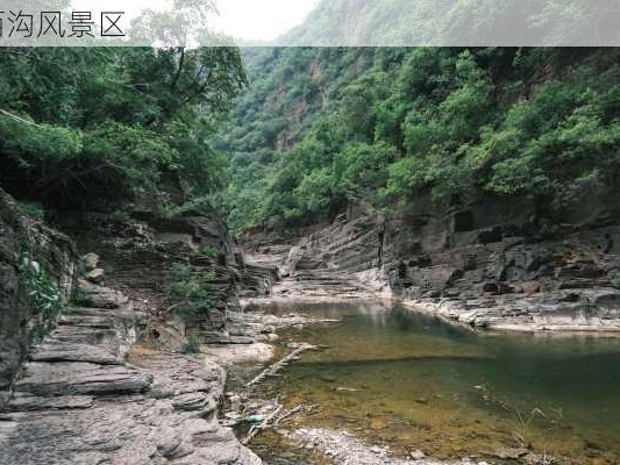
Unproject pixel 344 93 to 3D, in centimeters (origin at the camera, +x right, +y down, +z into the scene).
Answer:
(366, -1446, 4092)

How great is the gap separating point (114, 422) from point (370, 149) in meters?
30.8

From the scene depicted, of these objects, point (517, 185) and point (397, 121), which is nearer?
point (517, 185)

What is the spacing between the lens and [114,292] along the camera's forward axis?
8521mm

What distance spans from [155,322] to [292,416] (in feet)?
13.7

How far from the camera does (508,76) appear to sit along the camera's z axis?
1020 inches

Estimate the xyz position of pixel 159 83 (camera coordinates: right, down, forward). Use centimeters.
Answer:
(-629, -629, 1684)

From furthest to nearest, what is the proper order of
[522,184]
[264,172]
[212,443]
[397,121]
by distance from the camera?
[264,172] > [397,121] > [522,184] > [212,443]

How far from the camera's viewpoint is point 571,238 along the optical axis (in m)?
16.9

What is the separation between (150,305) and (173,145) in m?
7.73

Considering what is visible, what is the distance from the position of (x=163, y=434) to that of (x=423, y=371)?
6.73m

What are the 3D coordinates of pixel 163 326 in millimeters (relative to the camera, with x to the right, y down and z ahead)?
(-3382, 2165, 9267)

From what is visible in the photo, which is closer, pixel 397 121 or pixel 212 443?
pixel 212 443

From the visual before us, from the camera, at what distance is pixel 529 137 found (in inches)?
747

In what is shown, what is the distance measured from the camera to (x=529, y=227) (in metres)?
18.7

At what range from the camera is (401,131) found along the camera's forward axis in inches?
1279

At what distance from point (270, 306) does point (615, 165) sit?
17384 mm

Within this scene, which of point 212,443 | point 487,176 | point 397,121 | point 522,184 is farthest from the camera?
point 397,121

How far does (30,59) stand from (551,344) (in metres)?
15.0

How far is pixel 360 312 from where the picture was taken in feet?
64.4

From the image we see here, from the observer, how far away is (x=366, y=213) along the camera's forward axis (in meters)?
31.7

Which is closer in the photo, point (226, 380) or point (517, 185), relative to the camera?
point (226, 380)

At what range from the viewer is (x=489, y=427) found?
20.2 ft
